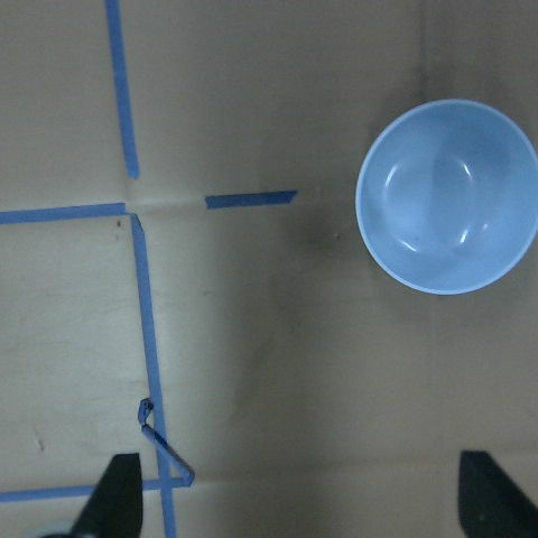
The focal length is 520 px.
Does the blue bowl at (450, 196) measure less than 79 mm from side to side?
no

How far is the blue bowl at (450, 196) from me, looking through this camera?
Roughly 40.8 cm from the viewpoint.

